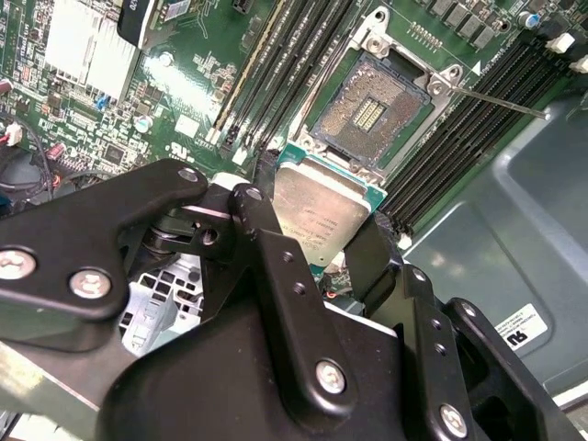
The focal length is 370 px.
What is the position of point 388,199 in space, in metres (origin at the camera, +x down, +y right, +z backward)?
(-0.013, 0.069, -0.262)

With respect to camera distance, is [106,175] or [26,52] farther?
[106,175]

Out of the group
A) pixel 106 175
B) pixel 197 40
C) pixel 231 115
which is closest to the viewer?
pixel 197 40

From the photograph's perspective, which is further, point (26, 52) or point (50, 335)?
point (26, 52)

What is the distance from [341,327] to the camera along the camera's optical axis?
0.282ft

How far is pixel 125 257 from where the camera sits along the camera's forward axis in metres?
0.09

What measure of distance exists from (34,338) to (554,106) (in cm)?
27.4

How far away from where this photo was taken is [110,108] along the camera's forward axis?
23.1 cm

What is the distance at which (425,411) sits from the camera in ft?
0.22

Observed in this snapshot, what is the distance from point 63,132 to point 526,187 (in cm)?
29.7

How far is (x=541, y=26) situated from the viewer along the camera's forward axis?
0.19m

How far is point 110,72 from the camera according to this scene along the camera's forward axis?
210 mm

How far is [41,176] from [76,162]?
1.03 inches

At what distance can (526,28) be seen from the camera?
7.59 inches

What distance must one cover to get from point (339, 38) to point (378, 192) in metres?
0.11

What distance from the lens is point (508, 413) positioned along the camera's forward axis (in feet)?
0.29

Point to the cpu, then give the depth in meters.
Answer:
[322, 213], 0.149 meters

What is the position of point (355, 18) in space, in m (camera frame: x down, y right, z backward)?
(-0.109, 0.034, -0.197)
